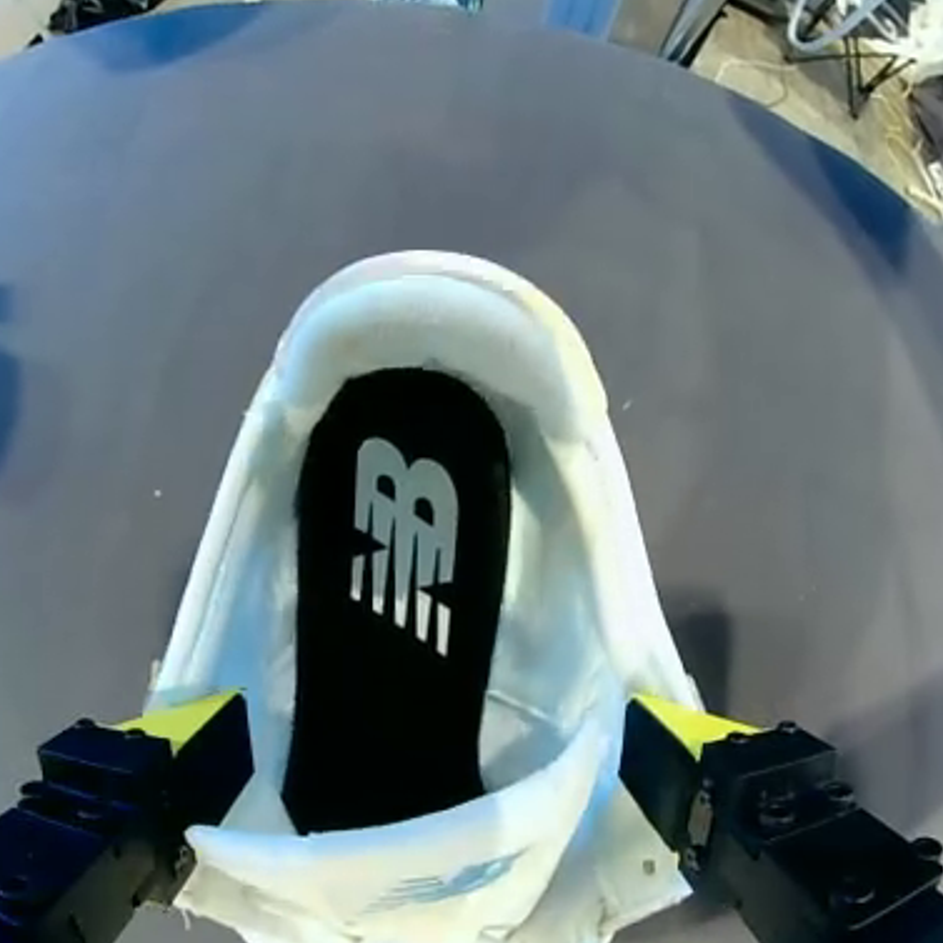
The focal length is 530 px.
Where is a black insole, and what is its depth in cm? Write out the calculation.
Location: (393, 641)
Endpoints: (299, 598), (501, 607)
Span in the image = √((501 - 299)² + (607 - 598)²) = 202 px
True span ≈ 5.7 cm
Depth = focal length × true span / span in the image = 530 × 5.7 / 202 = 15.0 cm
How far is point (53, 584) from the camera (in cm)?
18.2
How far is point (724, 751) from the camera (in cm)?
6.8
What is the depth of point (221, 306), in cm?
19.1
